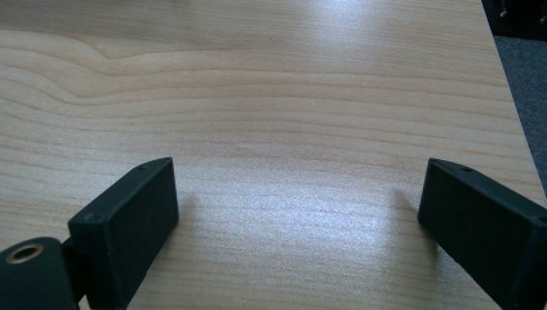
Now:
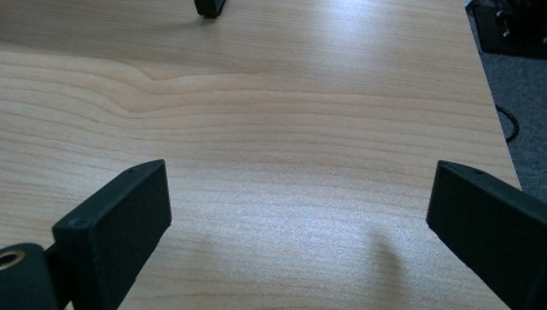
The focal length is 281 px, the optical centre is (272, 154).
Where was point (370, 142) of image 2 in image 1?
[364, 131]
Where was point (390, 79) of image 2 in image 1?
[387, 56]
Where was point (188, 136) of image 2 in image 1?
[147, 125]
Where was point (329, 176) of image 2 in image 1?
[314, 172]
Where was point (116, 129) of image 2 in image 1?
[60, 118]
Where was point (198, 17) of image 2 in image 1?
out of view
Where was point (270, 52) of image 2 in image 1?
[247, 25]
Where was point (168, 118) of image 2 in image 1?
[123, 104]
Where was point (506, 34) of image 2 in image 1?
[503, 14]
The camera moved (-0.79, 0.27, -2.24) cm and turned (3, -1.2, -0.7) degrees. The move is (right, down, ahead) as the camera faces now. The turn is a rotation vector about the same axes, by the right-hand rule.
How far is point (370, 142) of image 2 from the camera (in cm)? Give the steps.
Match in image 1: (364, 131)
Lens distortion: small
With the camera's turn undone = (364, 131) rotated by (-3, 1.2, 0.7) degrees = (370, 147)
Parallax in y = 147 - 142 = 5 px, too small to triangulate
Estimated depth ≈ 13.8 cm
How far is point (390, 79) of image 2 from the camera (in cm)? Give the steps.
Match in image 1: (387, 56)
Lens distortion: small
With the camera's turn undone = (387, 56) rotated by (-3, 1.2, 0.7) degrees = (393, 73)
Parallax in y = 73 - 79 = -6 px, too small to triangulate
Estimated depth ≈ 16.1 cm
